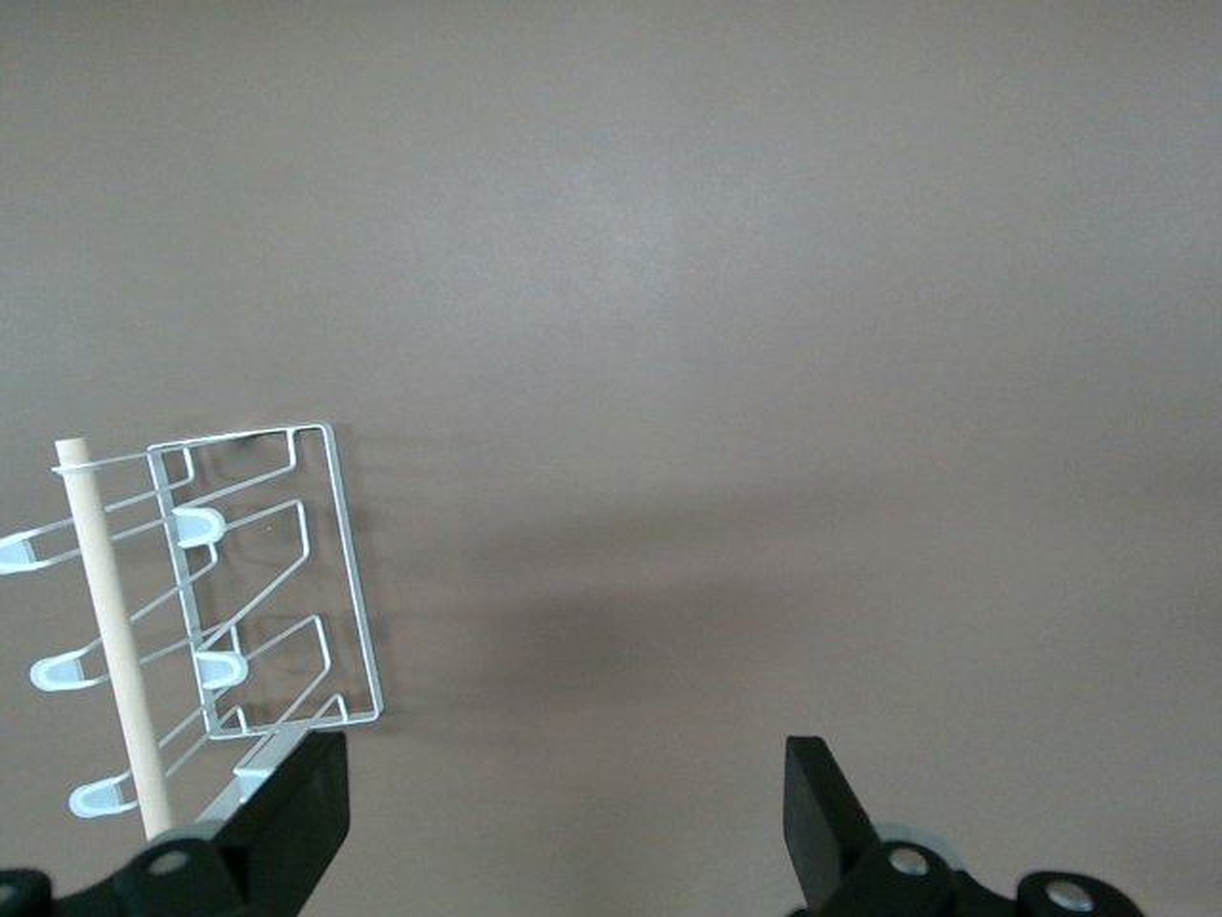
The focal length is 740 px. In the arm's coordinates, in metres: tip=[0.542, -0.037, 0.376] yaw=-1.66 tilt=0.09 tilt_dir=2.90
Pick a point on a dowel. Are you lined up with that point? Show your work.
Dowel: pixel (73, 449)
Spot straight below the gripper: (609, 461)
Error right in the image ≈ -0.262 m
Error up in the image ≈ 0.041 m
Image right, in the arm's axes = (cos(yaw), sin(yaw)) = (cos(-1.66), sin(-1.66)) = (-0.089, -0.996)
Image up, in the arm's axes = (-sin(yaw), cos(yaw)) = (0.996, -0.089)
Move = error right * image right + error up * image up = -0.262 * (-0.089, -0.996) + 0.041 * (0.996, -0.089) = (0.064, 0.257) m
Target = tip + move = (0.542, -0.037) + (0.064, 0.257) = (0.606, 0.220) m
Length of the move = sqrt(0.064^2 + 0.257^2) = 0.265 m
Lined up (within 0.02 m)? 0.265 >= 0.02, so no
